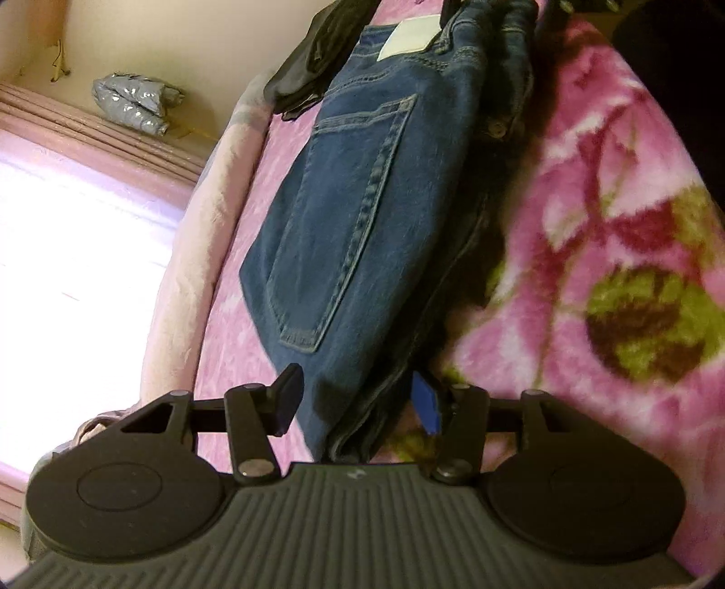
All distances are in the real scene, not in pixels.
The Euclidean distance from pixel (502, 260) to pixel (611, 494) measures 0.11 m.
Comparing pixel (569, 56) and pixel (611, 494), the smaller distance from the camera belongs to pixel (611, 494).
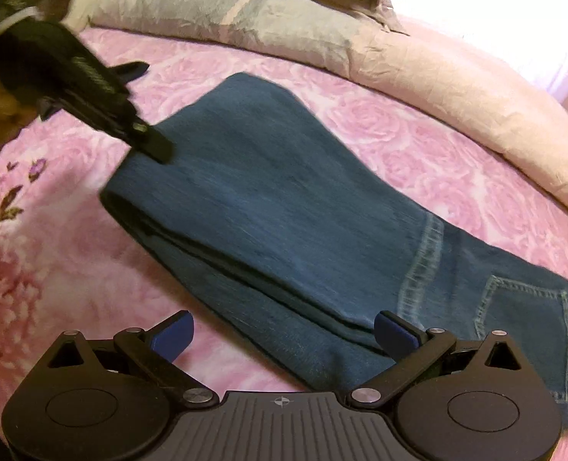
The Euclidean distance from pixel (361, 75) to pixel (116, 261) measures 0.48 m.
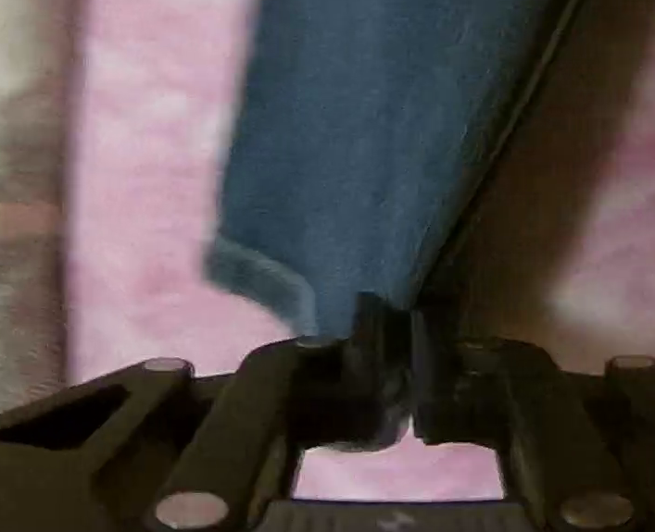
The Euclidean distance from pixel (470, 117) to pixel (371, 150) measures 0.04 m.
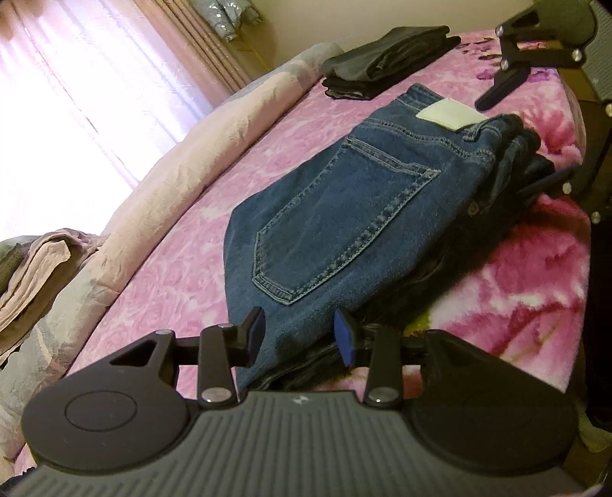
The Euclidean distance from pixel (261, 145) to pixel (111, 195) measures 1.03 m.
